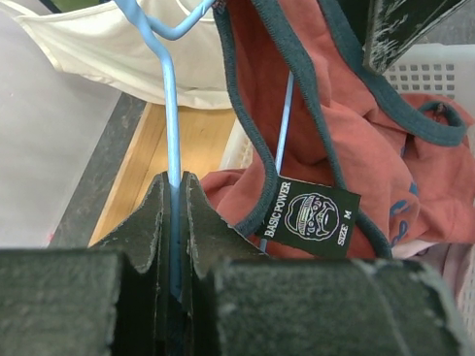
1. For the part of the cloth @ x=360, y=139 to be deleted by the crop, which half of the frame should be trimmed off, right or left?
Options: left | right
right
2. Could the gripper sweep through the whole left half of the photo and hit the part of the white slatted plastic basket @ x=451, y=71?
Options: yes | no
no
3. If the white slatted plastic basket @ x=451, y=71 were slid sideways to the nearer side edge of the photo, which edge would it reach, left or right?
Options: right | left
right
